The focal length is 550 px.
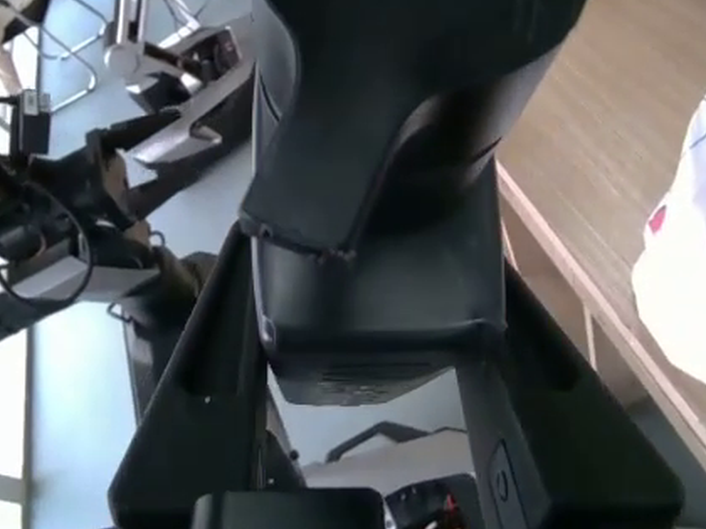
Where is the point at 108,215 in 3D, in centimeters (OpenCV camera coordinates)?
(-23.0, -4.6, 49.3)

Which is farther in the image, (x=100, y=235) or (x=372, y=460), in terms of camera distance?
(x=372, y=460)

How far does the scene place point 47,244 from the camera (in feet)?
1.68

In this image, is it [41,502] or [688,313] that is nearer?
[688,313]

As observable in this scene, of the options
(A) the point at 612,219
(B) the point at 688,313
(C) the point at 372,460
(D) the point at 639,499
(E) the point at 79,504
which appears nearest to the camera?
(D) the point at 639,499

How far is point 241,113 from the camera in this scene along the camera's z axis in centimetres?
201.8

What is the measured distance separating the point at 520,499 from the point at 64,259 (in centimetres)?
53.9

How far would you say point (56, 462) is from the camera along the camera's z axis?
1.82 metres

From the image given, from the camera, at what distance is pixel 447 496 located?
93.9 cm

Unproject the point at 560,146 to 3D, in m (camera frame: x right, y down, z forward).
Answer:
(0.225, -0.130, 0.617)

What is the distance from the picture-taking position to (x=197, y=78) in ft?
6.85

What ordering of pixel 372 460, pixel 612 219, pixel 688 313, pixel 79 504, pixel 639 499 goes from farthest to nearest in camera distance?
pixel 79 504
pixel 372 460
pixel 612 219
pixel 688 313
pixel 639 499

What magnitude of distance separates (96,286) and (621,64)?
630 millimetres

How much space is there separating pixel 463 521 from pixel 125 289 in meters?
0.66

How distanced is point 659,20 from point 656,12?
0.052ft

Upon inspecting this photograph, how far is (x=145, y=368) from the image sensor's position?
63.2 cm

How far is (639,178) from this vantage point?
1.839ft

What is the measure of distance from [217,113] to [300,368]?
2.05m

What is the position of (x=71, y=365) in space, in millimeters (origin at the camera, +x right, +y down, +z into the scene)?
(-1096, 391, 2040)

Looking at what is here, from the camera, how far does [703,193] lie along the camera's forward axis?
42.5cm

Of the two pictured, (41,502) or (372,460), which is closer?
(372,460)

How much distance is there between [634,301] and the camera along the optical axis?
49.9 centimetres

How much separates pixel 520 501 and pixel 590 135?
606 mm
